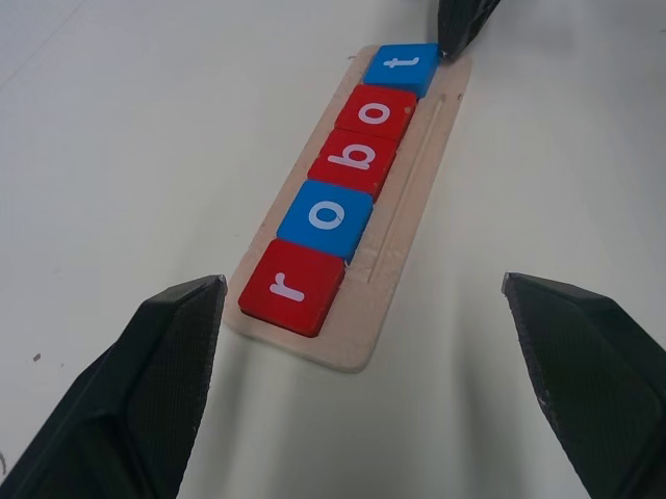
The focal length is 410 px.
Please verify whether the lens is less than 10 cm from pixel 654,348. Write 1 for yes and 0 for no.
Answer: 1
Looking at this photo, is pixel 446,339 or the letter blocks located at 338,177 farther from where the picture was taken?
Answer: The letter blocks located at 338,177, I'd say.
